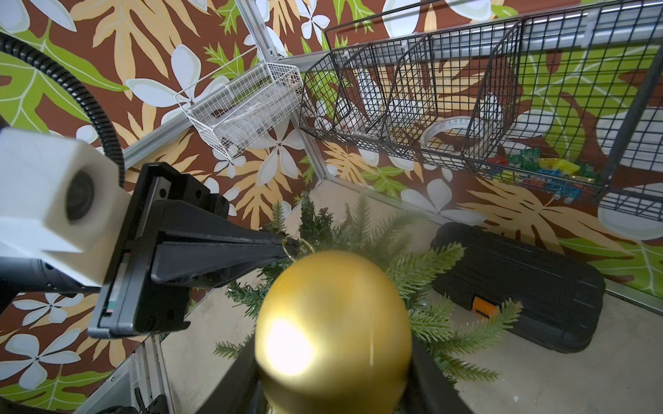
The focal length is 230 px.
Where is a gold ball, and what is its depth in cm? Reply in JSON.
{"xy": [332, 326], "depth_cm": 6.6}
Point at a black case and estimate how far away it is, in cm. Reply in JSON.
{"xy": [502, 269], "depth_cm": 40.8}
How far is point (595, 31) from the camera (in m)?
0.230
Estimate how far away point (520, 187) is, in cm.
43.1
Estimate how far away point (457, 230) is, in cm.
48.8
